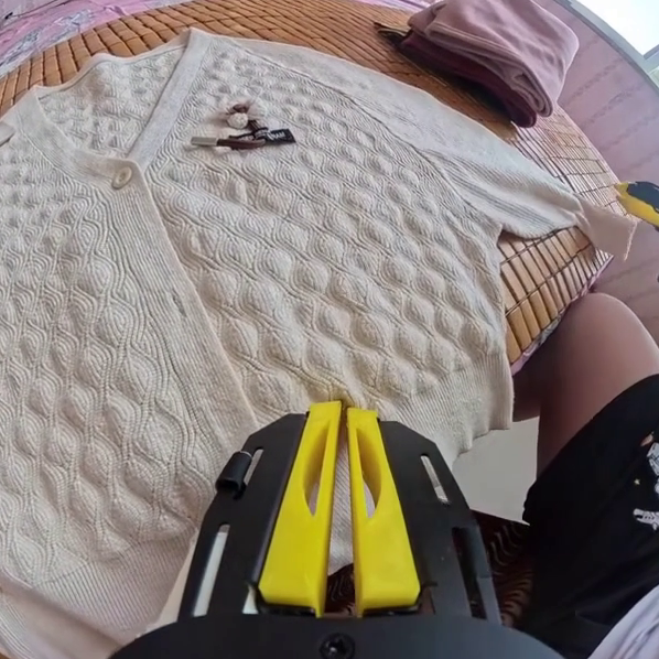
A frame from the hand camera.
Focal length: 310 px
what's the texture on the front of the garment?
raised wavy cable-knit pattern

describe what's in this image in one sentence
A black and yellow gripper points at a cream knitted cardigan laid out on a slatted mat, with folded pink and maroon fabric behind it and a person's leg at the right.

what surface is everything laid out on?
a brown slatted mat, bamboo-like

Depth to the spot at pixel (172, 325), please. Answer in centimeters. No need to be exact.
16 cm.

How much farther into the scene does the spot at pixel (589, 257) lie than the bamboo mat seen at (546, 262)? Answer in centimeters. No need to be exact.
5 cm.

